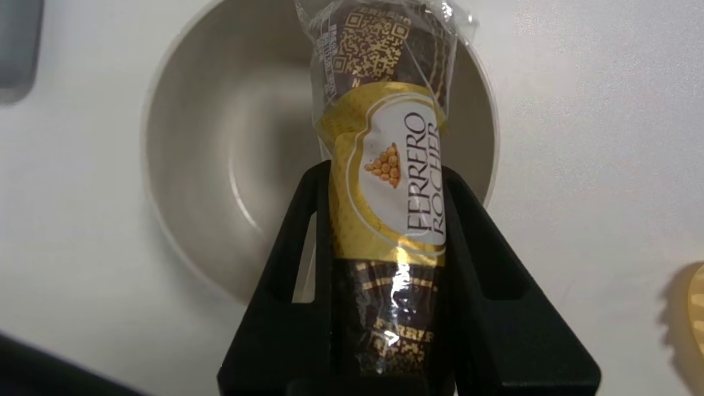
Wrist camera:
How far off is point (x=16, y=186) from the bowl at pixel (x=203, y=145) (centimeters)? Number only. 10.5
please estimate depth for the bowl at pixel (x=203, y=145)
Measure in centimeters. Number only. 17.2
What's the range from the camera to point (x=571, y=300) (centimeters)? Number only. 18.9
I'm trying to figure out if point (x=13, y=268) or the packet at pixel (x=385, y=145) is closer to the camera. Which? packet at pixel (x=385, y=145)
How far from the camera would you say point (x=16, y=186) is (centimeters)? Number only. 19.7
Report the point-to-point distance between point (x=571, y=300) and the packet at pixel (x=385, y=145). Measure in centimeters. Number only. 14.5
Which is at less depth: point (x=496, y=251) or point (x=604, y=291)? point (x=496, y=251)
